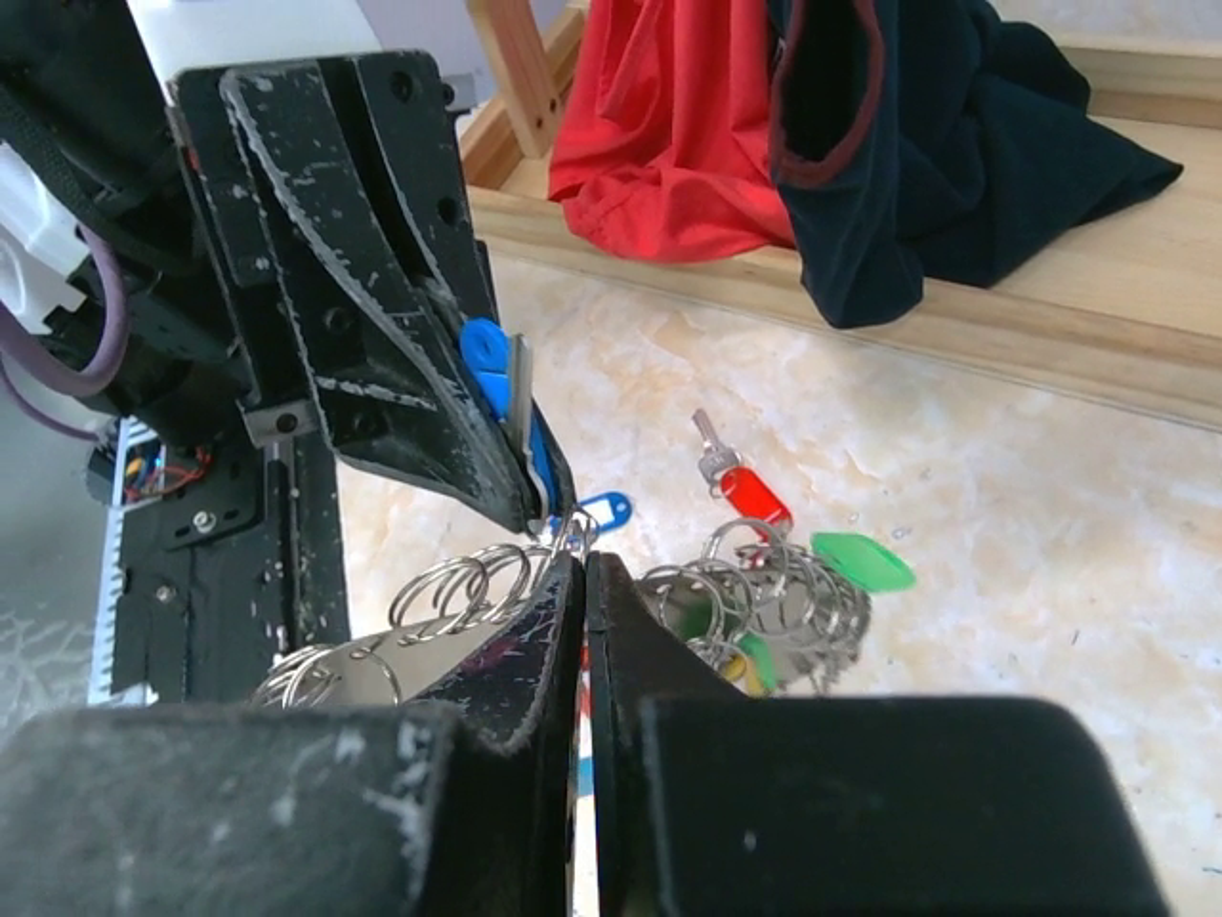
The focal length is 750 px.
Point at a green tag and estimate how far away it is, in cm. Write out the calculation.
Pixel: (854, 554)
Opposite edges: (817, 533), (904, 587)
Span in pixels = √((904 − 817)² + (587 − 533)²) = 102 px
Physical span ≈ 5.2 cm
Depth = focal length × physical span / span in pixels = 750 × 5.2 / 102 = 38.2 cm
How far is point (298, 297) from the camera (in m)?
0.191
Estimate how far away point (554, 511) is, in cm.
16.9
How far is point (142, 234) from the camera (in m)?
0.265
